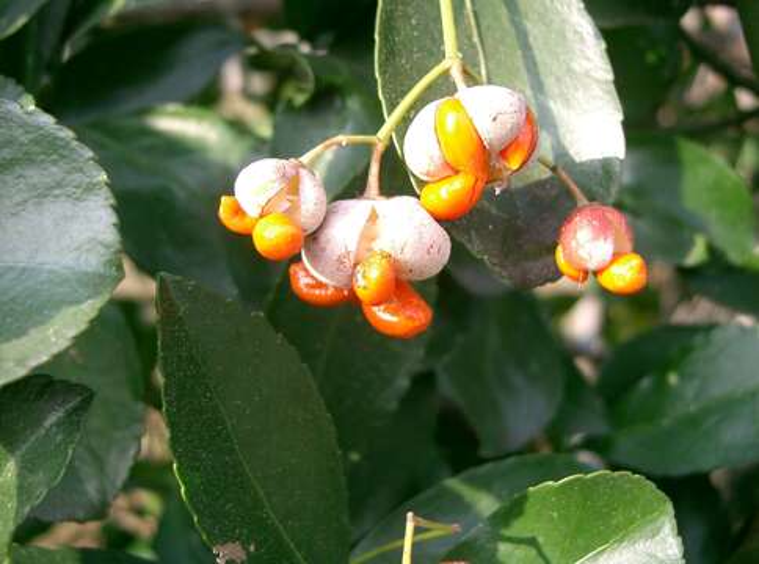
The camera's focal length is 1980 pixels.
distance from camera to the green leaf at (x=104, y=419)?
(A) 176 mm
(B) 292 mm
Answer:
A
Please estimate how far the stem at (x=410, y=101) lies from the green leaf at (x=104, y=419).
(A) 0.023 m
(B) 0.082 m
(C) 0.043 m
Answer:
C
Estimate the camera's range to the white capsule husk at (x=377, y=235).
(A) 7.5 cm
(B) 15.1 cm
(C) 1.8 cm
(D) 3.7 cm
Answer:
B
